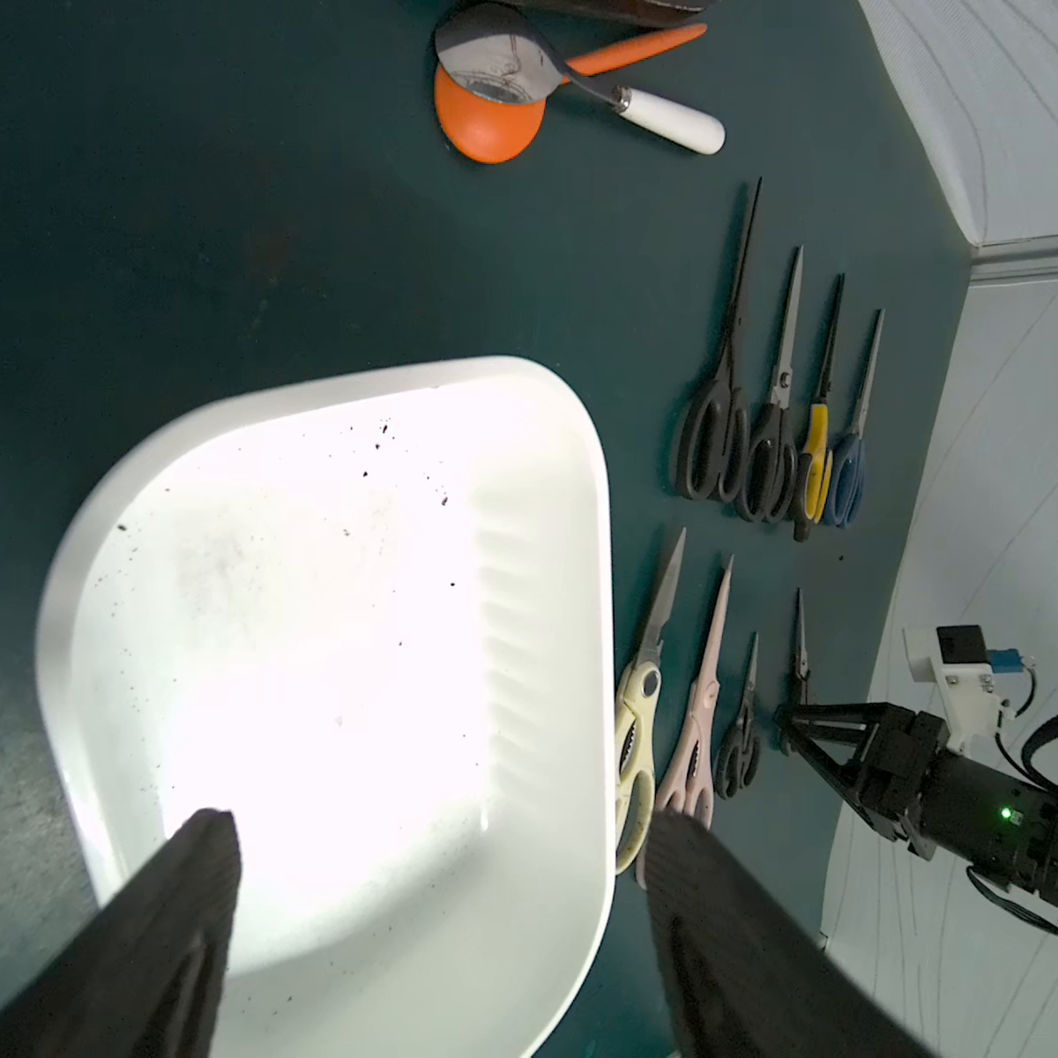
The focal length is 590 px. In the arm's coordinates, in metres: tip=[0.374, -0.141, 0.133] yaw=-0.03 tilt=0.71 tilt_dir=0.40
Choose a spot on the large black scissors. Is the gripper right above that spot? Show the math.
Large black scissors: pixel (714, 428)
Going straight down, the gripper lands at: (217, 628)
Gap right in the image ≈ 0.269 m
Gap up in the image ≈ 0.047 m
Image right, in the arm's axes = (cos(yaw), sin(yaw)) = (cos(-0.03), sin(-0.03)) = (1.000, -0.030)
Image up, in the arm's axes = (-sin(yaw), cos(yaw)) = (0.030, 1.000)
Move = gap right × image right + gap up × image up = 0.269 × (1.000, -0.030) + 0.047 × (0.030, 1.000) = (0.270, 0.039) m
New position = tip + move = (0.374, -0.141) + (0.270, 0.039) = (0.644, -0.102) m
Length of the move = √(0.270² + 0.039²) = 0.273 m
Lined up (within 0.02 m)? 0.273 ≥ 0.02, so no
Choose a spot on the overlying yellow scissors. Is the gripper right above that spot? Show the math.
Overlying yellow scissors: pixel (638, 685)
Going straight down, the gripper lands at: (217, 628)
Gap right in the image ≈ 0.217 m
Gap up in the image ≈ -0.082 m
Image right, in the arm's axes = (cos(yaw), sin(yaw)) = (cos(-0.03), sin(-0.03)) = (1.000, -0.030)
Image up, in the arm's axes = (-sin(yaw), cos(yaw)) = (0.030, 1.000)
Move = gap right × image right + gap up × image up = 0.217 × (1.000, -0.030) + (-0.082) × (0.030, 1.000) = (0.215, -0.089) m
New position = tip + move = (0.374, -0.141) + (0.215, -0.089) = (0.589, -0.230) m
Length of the move = √(0.215² + (-0.089)²) = 0.233 m
Lined up (within 0.02 m)? 0.233 ≥ 0.02, so no
